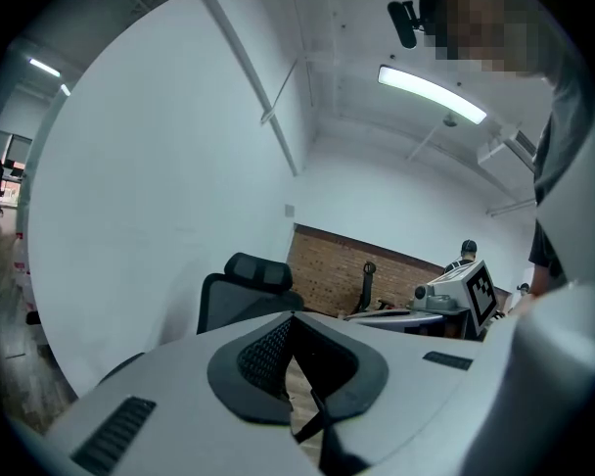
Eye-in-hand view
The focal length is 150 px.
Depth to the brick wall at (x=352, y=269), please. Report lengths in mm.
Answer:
around 2296 millimetres
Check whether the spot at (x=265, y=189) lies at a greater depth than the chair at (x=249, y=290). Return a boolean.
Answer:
true
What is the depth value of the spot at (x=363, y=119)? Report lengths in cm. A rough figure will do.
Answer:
around 173 centimetres
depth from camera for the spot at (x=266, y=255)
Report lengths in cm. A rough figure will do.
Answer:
around 195 centimetres
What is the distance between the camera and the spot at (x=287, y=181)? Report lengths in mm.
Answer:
around 1951 millimetres
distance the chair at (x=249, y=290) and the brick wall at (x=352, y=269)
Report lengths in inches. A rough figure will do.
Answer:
around 78 inches
